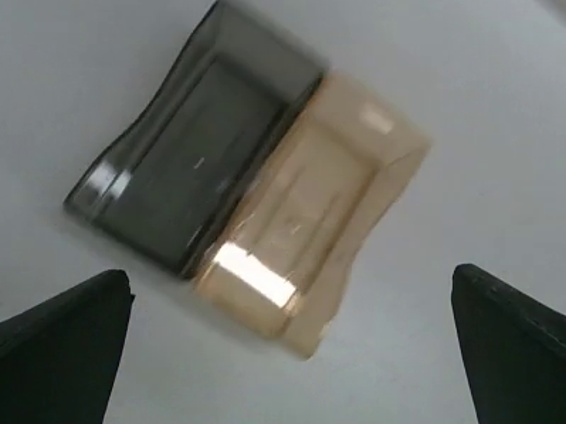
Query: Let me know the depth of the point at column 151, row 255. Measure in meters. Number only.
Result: 0.365
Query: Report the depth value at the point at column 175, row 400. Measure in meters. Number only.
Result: 0.357
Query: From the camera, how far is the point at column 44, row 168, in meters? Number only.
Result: 0.359
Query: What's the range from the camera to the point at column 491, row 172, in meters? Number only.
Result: 0.433
